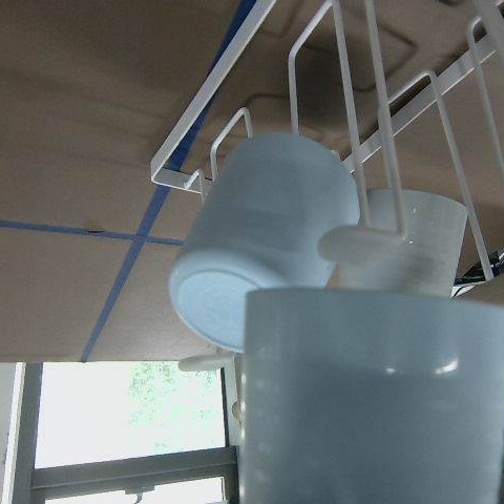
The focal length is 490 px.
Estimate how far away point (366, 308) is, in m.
0.109
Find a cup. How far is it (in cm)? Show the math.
Position in the image: (282, 191)
Edge pixels: (215, 343), (315, 142)
Span in the image = sqrt((315 - 215)**2 + (343 - 142)**2) = 225 px
True span ~ 10.0 cm
Depth = focal length * true span / span in the image = 490 * 10.0 / 225 = 21.8 cm
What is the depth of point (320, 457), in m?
0.111
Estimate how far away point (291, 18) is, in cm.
25.6
